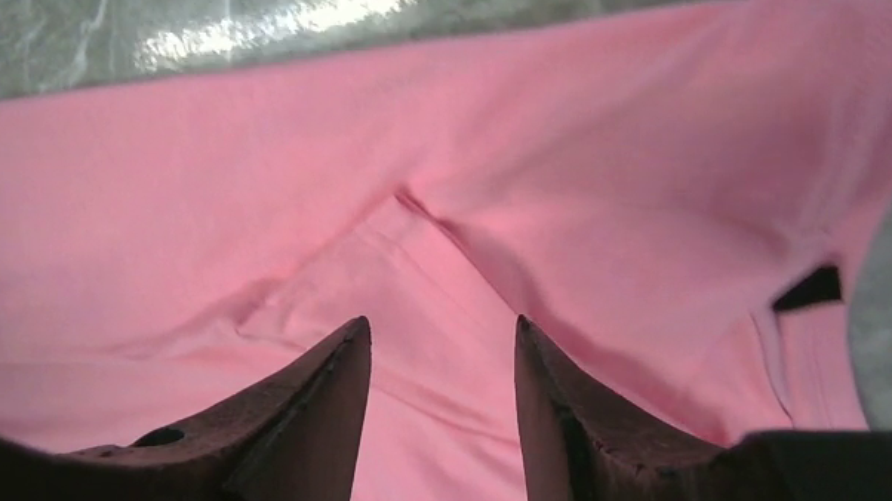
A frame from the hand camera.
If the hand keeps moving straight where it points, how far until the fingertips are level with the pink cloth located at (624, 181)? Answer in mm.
about 68mm
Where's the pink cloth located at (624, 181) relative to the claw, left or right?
right
